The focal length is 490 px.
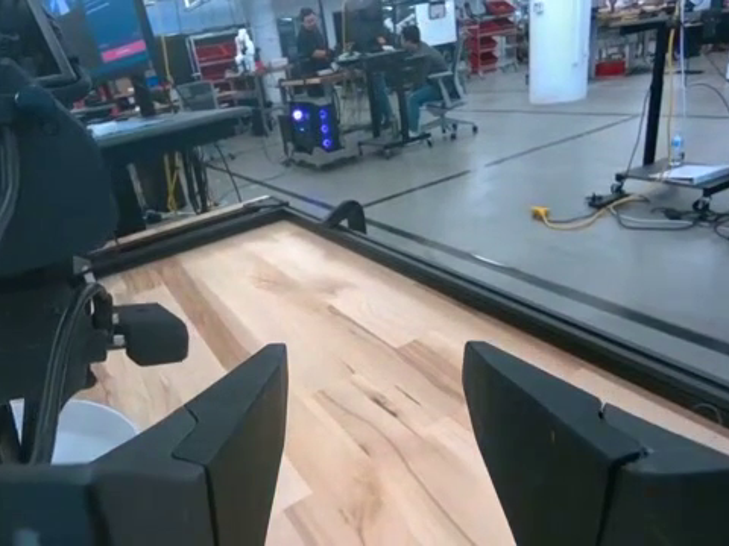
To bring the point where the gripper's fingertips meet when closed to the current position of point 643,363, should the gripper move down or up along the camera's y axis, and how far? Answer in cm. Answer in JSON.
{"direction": "down", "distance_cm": 4.5}

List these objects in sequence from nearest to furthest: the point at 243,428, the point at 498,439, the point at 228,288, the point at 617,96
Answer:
1. the point at 243,428
2. the point at 498,439
3. the point at 228,288
4. the point at 617,96

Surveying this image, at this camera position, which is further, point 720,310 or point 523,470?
point 720,310

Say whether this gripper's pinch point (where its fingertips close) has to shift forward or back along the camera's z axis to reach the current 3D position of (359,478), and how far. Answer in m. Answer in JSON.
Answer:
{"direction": "forward", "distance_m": 0.198}

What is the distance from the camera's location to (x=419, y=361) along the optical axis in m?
0.413

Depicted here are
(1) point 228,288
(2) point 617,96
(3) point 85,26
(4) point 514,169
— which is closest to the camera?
(1) point 228,288

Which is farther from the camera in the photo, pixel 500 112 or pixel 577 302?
pixel 500 112

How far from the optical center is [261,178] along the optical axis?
192.21 inches

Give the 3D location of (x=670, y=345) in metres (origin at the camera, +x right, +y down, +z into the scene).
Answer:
(1.055, 0.250, 1.770)

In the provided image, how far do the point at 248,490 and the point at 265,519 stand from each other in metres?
0.016

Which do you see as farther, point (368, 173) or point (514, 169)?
point (368, 173)

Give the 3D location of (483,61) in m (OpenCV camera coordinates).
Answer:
(1.352, -2.427, 5.732)

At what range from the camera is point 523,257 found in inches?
101.04

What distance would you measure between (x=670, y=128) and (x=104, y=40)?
10.676 ft

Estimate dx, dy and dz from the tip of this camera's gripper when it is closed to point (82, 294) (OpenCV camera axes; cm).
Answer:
(-13.6, -0.9, 11.3)

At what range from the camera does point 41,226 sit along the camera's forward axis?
18.0cm

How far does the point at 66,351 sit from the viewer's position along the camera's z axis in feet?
0.671

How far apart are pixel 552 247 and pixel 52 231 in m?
2.663

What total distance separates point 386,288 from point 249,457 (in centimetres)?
46.8

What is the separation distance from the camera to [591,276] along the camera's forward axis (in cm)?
227.8

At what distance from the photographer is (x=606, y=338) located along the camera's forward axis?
1.274 feet

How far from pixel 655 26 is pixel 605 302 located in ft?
5.311

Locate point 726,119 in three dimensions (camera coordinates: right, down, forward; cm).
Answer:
(279.8, -119.6, 399.6)

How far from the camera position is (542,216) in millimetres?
3004

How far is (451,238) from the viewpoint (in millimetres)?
2895

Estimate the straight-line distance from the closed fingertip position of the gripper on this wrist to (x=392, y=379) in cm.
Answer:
29.4

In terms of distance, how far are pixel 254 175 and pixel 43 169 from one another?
4.965m
